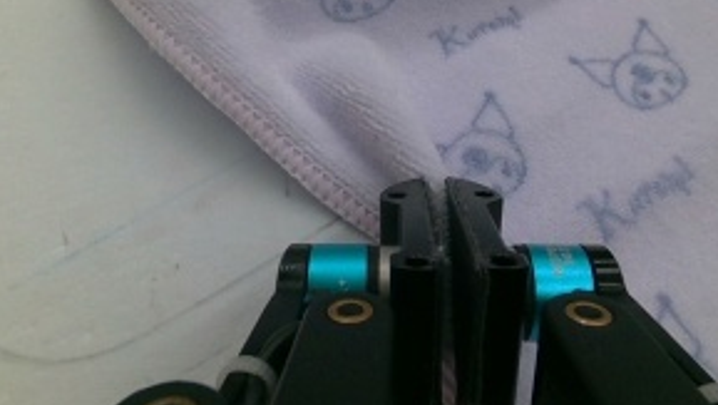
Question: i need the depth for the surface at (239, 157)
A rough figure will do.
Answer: 11 cm

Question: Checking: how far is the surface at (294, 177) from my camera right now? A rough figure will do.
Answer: 10 cm

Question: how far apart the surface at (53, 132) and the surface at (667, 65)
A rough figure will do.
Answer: 15 cm

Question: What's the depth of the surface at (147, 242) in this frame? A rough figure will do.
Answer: 12 cm

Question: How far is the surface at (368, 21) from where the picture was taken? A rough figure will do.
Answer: 14 cm

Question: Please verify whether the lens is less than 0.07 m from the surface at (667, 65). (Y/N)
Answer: N

